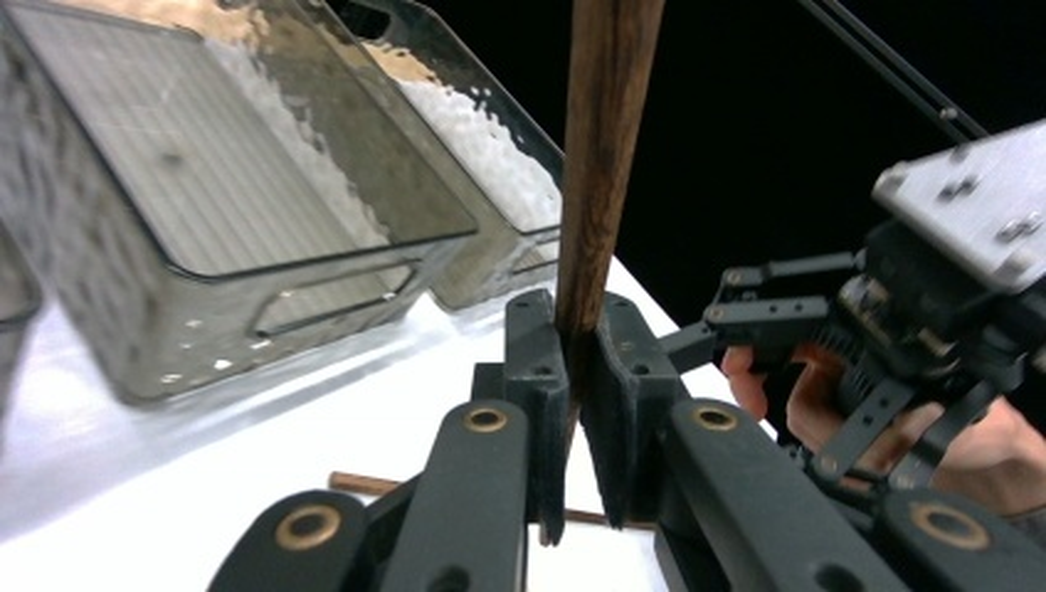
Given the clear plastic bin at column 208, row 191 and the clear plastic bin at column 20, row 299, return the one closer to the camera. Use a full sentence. The nearer to the camera, of the clear plastic bin at column 208, row 191 and the clear plastic bin at column 20, row 299, is the clear plastic bin at column 20, row 299.
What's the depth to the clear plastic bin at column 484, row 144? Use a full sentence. From where the picture was taken, the clear plastic bin at column 484, row 144 is about 47.7 centimetres away.
